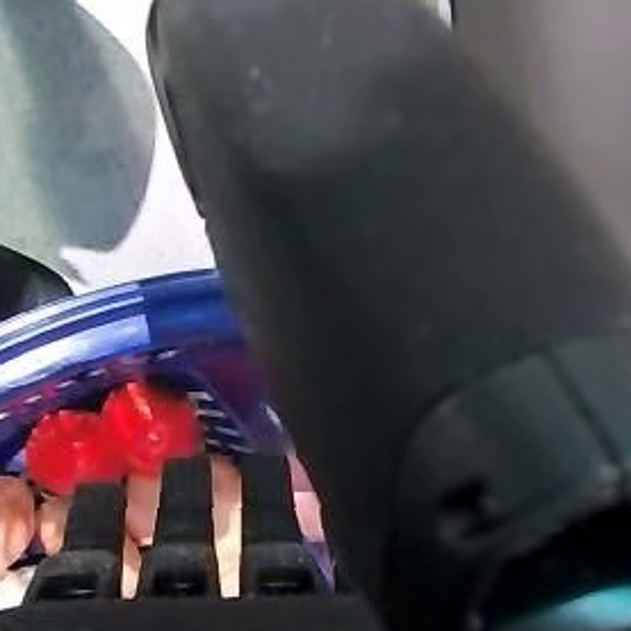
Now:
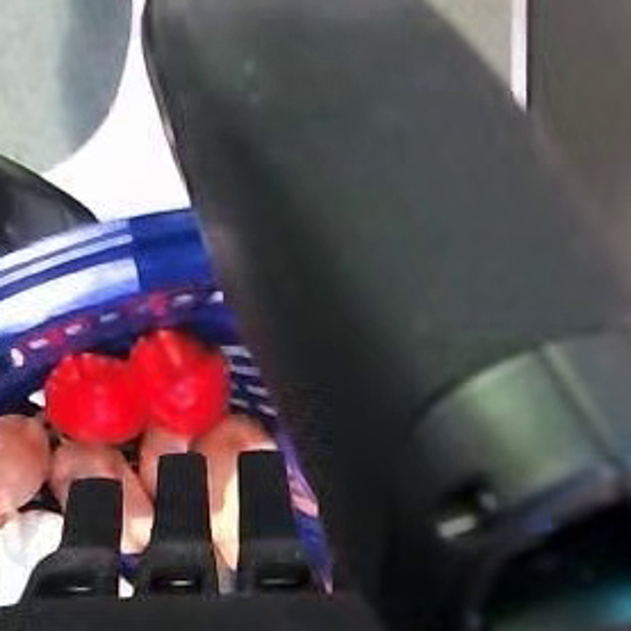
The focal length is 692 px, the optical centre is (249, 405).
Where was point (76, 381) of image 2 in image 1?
[54, 438]
